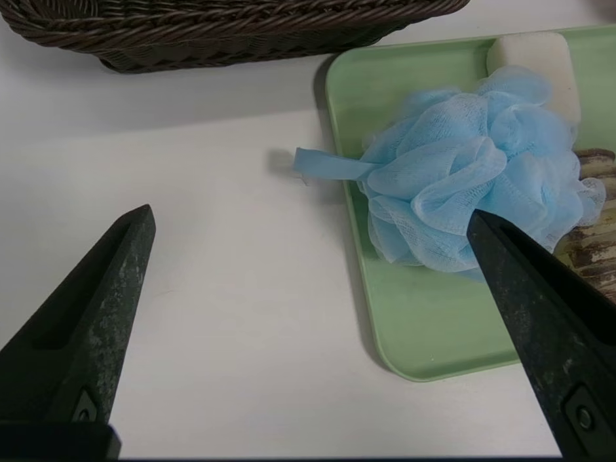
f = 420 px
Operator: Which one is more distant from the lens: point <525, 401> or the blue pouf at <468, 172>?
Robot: Point <525, 401>
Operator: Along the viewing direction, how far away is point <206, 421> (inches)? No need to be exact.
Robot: Roughly 12 in
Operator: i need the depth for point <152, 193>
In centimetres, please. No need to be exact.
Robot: Roughly 32 cm
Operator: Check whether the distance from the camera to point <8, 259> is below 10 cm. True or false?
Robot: False
